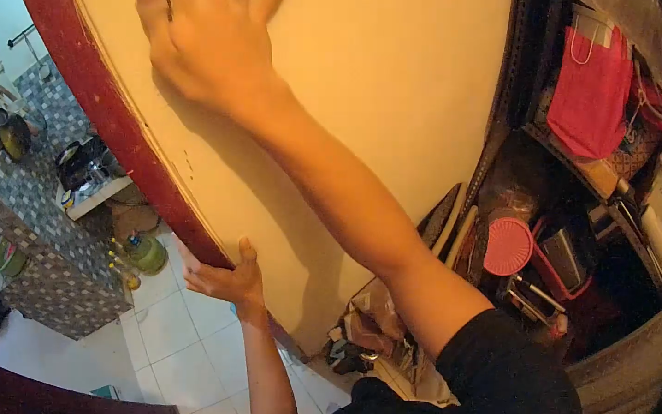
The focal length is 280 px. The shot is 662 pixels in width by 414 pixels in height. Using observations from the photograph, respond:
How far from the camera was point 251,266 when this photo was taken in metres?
0.401

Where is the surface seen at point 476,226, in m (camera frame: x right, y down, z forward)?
(0.470, 0.064, 0.818)

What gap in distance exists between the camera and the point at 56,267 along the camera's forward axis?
0.970m

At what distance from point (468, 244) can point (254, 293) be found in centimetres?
67.2

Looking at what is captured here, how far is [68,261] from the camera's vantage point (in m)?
1.050

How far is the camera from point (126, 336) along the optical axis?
1.397m

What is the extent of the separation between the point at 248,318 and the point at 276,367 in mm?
96

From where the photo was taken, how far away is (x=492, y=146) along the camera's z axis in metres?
0.857

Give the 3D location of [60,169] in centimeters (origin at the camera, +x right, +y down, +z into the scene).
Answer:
(-176.6, -24.7, 121.9)

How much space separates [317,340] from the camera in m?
1.274

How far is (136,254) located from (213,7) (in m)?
1.985

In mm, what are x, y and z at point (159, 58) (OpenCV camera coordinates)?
(-116, -106, 153)

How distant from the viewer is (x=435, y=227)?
0.773 m

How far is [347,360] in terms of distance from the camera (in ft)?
3.798

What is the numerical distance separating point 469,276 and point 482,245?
0.111 meters

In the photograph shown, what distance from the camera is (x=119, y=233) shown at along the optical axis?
1555 millimetres
